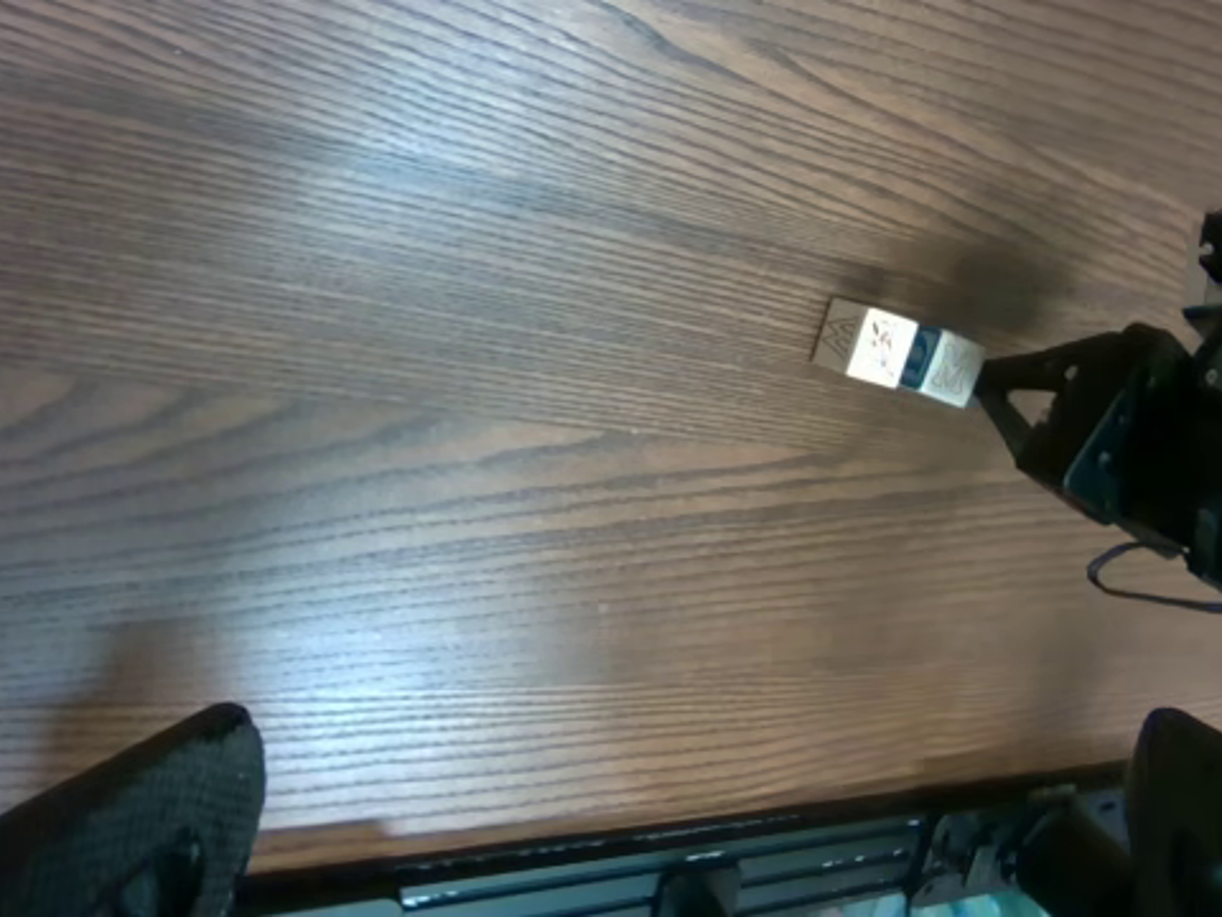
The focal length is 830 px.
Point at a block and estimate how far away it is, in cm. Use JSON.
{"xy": [864, 347], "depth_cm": 35.2}
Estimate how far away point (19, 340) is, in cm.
25.5
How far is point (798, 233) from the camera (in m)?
0.357
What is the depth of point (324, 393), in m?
0.298
